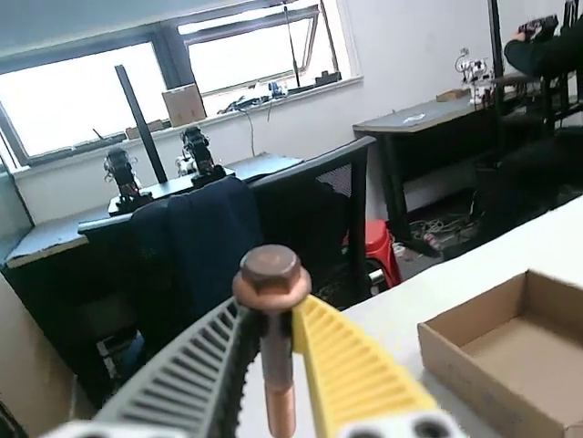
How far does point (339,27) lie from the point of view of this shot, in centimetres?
It's roughly 242.7 centimetres from the lens.
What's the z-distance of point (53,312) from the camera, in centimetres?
Around 136.0 centimetres.
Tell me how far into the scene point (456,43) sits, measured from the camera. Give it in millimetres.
That's 2687 millimetres.
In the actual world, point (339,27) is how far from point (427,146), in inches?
They're about 35.8 inches apart.
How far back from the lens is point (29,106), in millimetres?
1969 millimetres.
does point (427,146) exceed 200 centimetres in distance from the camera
Yes
